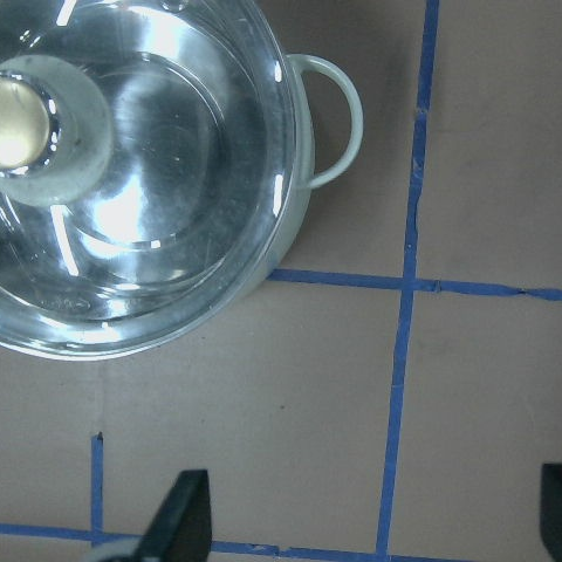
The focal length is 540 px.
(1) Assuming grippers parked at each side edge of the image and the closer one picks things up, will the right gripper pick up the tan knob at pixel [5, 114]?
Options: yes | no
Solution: no
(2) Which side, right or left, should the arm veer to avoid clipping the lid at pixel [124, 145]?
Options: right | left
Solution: right
